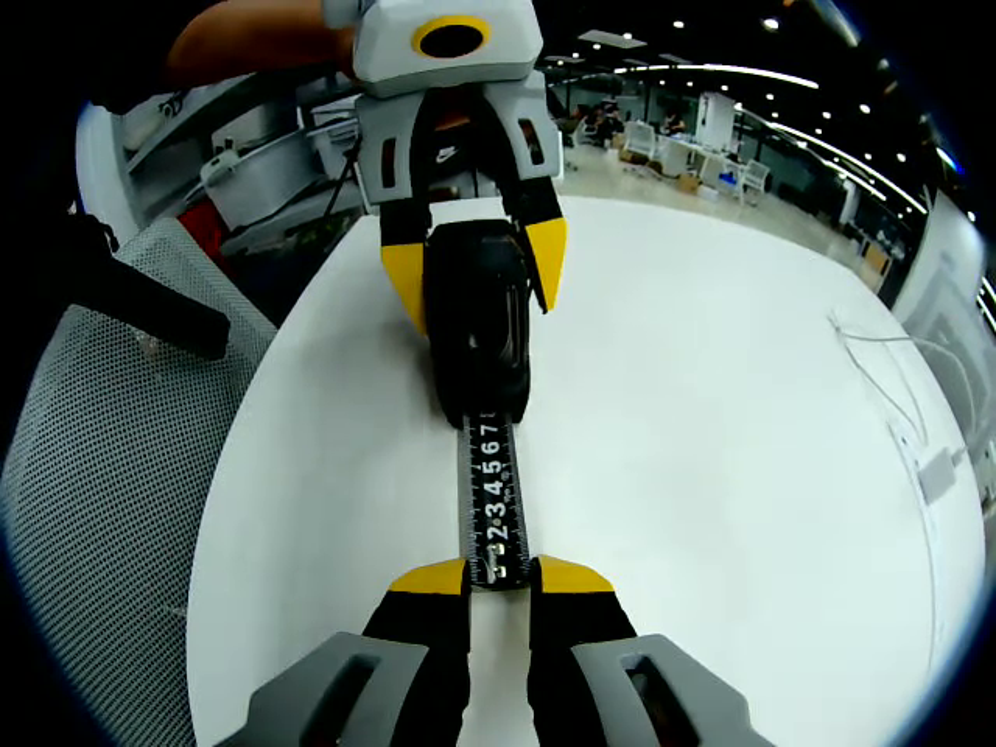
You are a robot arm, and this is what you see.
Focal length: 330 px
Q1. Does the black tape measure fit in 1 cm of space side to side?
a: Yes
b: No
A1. b

